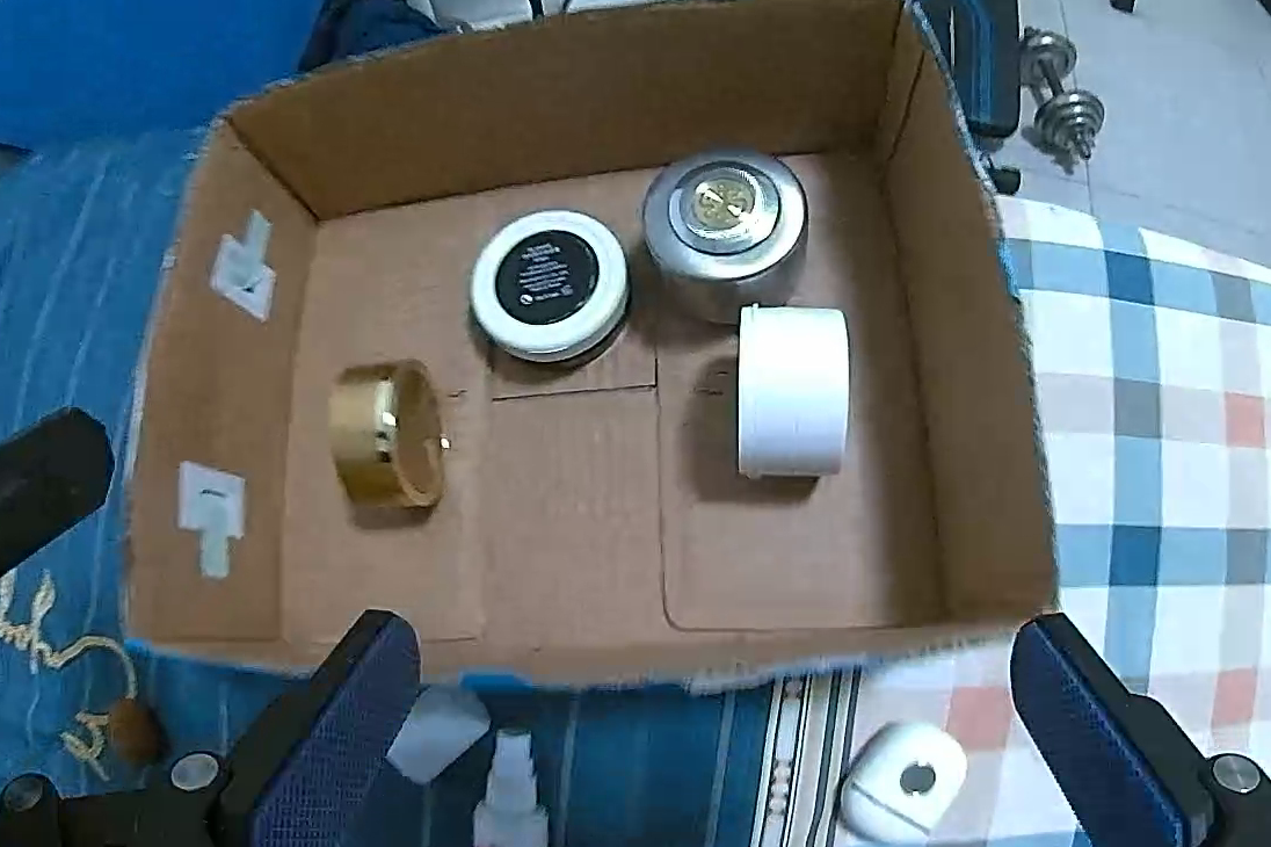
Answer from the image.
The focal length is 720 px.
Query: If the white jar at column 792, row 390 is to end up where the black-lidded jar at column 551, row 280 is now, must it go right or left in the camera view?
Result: Left
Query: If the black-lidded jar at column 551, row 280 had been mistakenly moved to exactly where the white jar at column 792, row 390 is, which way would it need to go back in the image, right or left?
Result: Left
